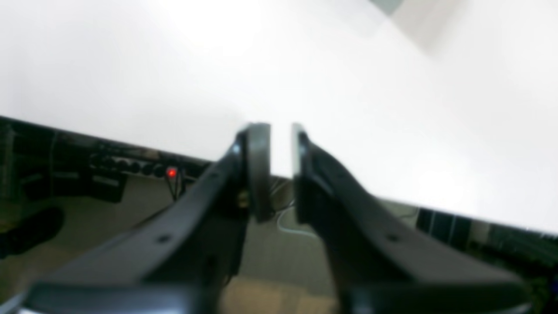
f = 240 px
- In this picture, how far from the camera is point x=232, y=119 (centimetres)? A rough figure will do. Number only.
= 15
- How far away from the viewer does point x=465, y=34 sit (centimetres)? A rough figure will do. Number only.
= 15
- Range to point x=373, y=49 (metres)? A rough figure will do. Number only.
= 0.15
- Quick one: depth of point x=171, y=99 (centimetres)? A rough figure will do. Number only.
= 15
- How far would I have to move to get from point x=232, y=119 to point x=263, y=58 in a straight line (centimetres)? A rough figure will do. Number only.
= 4
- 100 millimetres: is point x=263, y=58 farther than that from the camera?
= yes
